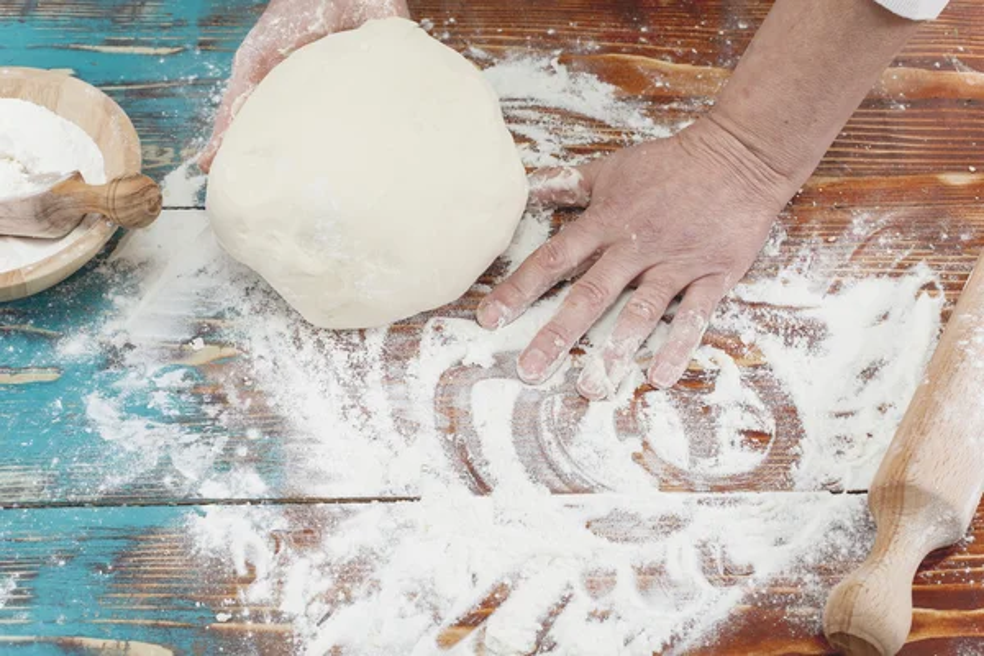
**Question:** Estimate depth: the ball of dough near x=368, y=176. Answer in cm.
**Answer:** 76.3 cm.

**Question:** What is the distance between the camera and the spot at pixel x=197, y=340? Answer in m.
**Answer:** 0.819 m.

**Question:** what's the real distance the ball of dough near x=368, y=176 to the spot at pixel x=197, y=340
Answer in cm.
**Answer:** 15.3 cm.

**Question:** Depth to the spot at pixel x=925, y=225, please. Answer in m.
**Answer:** 0.875 m.

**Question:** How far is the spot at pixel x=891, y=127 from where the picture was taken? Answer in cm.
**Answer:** 91.8 cm.

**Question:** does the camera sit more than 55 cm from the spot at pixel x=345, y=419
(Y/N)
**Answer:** Y.

